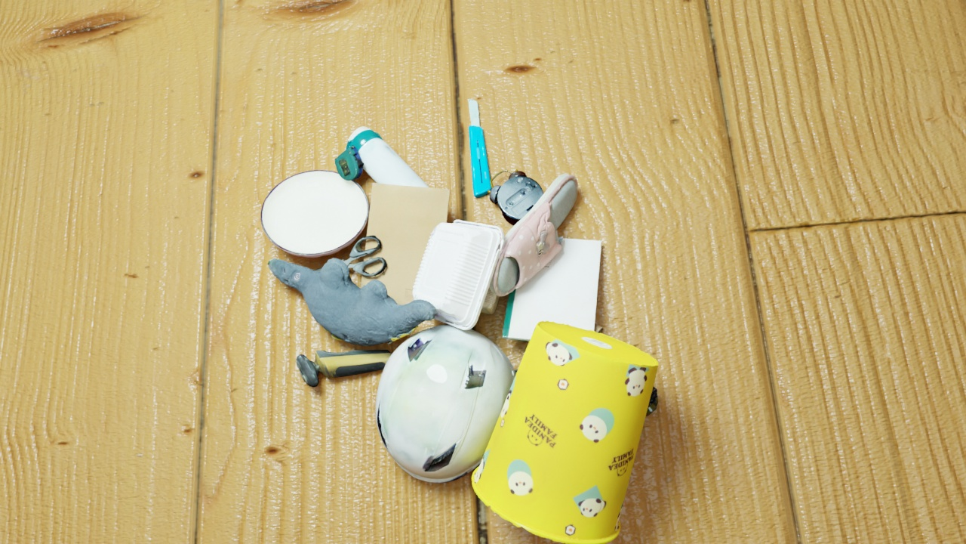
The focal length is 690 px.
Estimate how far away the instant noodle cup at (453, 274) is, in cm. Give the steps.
Edges: (474, 222), (439, 320)
True size across the line of sight ~ 16.9 cm
Apparent size = sqrt((474 - 439)**2 + (320 - 222)**2) = 104 px
Depth = focal length * true size / apparent size = 690 * 16.9 / 104 = 112.1 cm
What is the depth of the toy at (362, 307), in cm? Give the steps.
Edges: (269, 261), (411, 331)
True size across the line of sight ~ 26.9 cm
Apparent size = sqrt((411 - 269)**2 + (331 - 261)**2) = 158 px
Depth = focal length * true size / apparent size = 690 * 26.9 / 158 = 117.5 cm
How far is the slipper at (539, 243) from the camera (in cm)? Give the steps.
Edges: (577, 194), (492, 287)
True size across the line of sight ~ 21.3 cm
Apparent size = sqrt((577 - 492)**2 + (287 - 194)**2) = 126 px
Depth = focal length * true size / apparent size = 690 * 21.3 / 126 = 116.6 cm
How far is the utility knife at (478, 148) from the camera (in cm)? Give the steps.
Edges: (474, 99), (482, 196)
True size across the line of sight ~ 18.2 cm
Apparent size = sqrt((482 - 474)**2 + (196 - 99)**2) = 97 px
Depth = focal length * true size / apparent size = 690 * 18.2 / 97 = 129.5 cm
